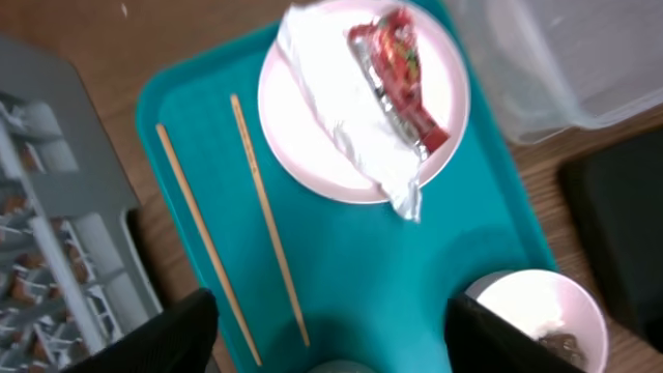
If the photo were rotated 180 degrees, which side would the brown chunk seen at [565, 342] end up on, left or right?
A) left
B) right
A
Suppose a robot must pull the plate seen at [447, 72], not push it, so it lines up with the image centre. Which side of the plate seen at [447, 72] should the gripper hold, right or left?
A) right
B) left
B
Suppose someone at the camera is told the brown chunk seen at [565, 342] is rightward of the red wrapper seen at [399, 67]. Were they told the truth?
A) yes
B) no
A
Viewing this photo on a small screen that starts at the top and scrolls down, which of the red wrapper seen at [399, 67] or the brown chunk seen at [565, 342] comes into view last?
A) the brown chunk
B) the red wrapper
A
